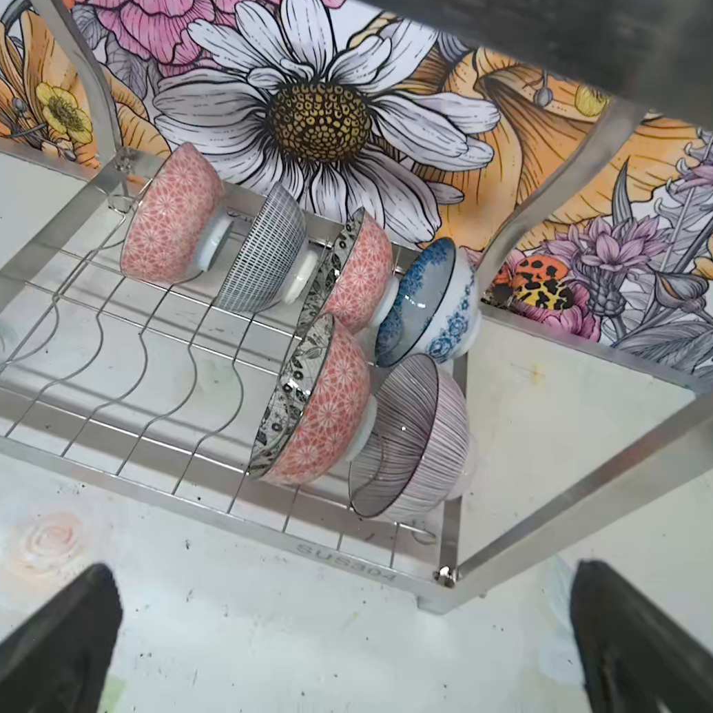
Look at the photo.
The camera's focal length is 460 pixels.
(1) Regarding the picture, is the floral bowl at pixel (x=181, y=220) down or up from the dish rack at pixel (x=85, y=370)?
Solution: up
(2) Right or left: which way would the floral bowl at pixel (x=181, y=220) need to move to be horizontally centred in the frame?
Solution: right
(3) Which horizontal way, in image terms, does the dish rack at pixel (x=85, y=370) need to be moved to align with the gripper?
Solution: right
